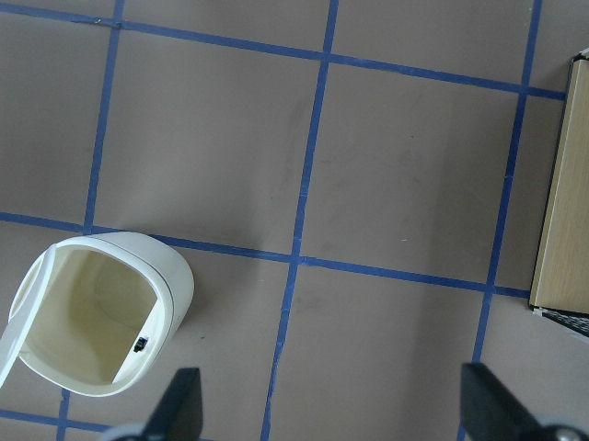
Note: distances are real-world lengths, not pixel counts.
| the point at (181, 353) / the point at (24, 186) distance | 266 mm |
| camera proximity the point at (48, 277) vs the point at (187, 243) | The point at (48, 277) |
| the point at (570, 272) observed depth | 494 mm |
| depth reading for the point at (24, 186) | 487 mm |
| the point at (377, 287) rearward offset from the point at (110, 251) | 144 mm |
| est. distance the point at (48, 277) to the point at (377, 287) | 339 mm |
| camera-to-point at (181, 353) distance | 506 mm |
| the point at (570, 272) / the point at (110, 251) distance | 494 mm |
